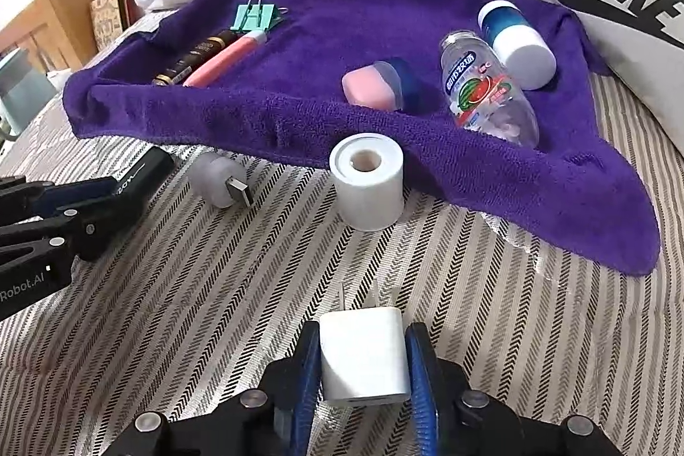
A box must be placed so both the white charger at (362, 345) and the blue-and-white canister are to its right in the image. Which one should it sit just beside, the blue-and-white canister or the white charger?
the white charger
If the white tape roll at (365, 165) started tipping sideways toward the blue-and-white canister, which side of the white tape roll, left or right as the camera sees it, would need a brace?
right
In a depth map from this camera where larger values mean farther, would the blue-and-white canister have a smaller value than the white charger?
no
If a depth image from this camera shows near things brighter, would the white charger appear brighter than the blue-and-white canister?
yes
